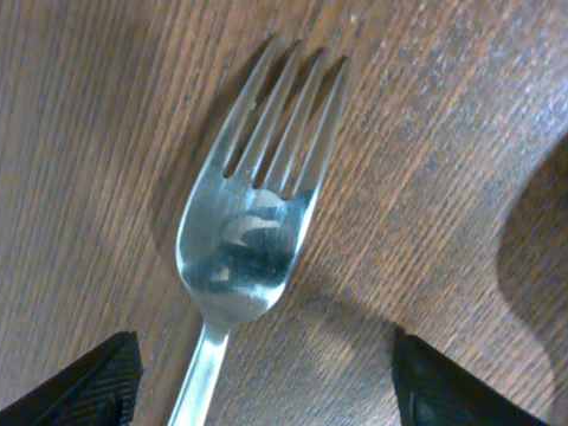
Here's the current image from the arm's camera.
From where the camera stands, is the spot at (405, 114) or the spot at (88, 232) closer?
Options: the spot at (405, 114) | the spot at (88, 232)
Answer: the spot at (405, 114)
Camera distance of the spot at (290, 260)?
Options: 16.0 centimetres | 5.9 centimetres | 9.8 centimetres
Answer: 9.8 centimetres
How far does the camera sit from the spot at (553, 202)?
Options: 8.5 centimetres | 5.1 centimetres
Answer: 8.5 centimetres
